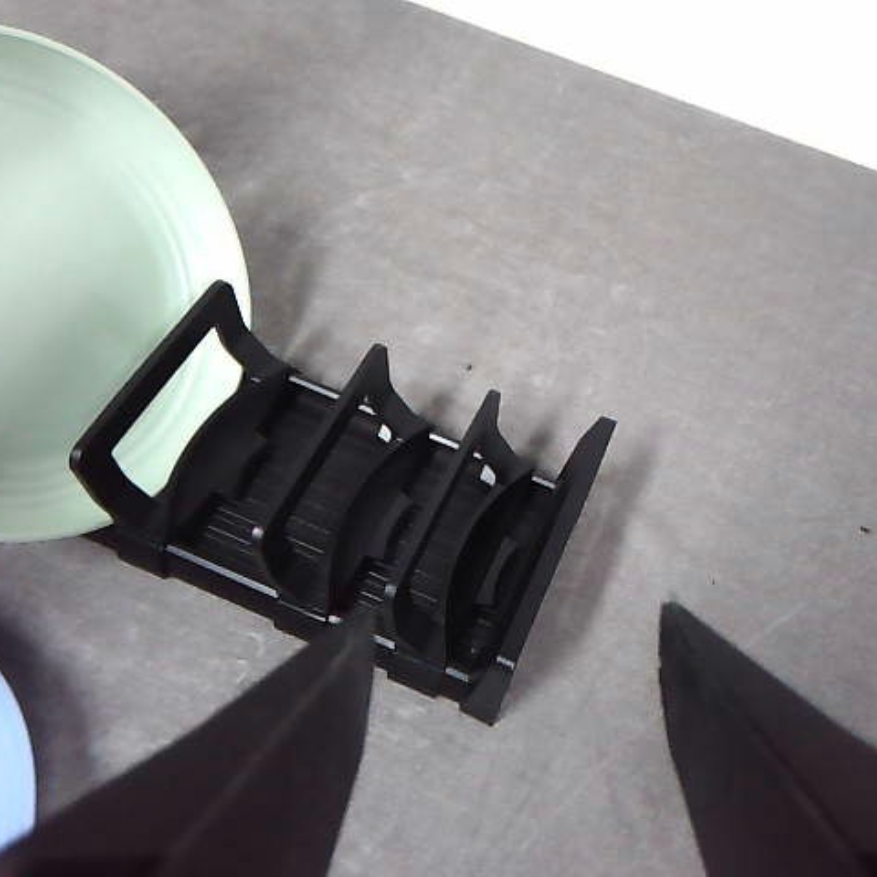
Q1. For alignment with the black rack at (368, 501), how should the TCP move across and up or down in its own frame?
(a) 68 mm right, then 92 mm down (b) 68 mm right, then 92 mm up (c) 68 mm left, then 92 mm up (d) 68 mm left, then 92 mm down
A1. (d)

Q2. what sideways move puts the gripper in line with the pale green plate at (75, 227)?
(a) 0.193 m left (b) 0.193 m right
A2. (a)

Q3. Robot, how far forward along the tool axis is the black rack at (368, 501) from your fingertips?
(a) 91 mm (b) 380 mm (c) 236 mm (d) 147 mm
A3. (c)

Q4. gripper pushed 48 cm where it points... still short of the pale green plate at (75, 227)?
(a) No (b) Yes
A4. (a)

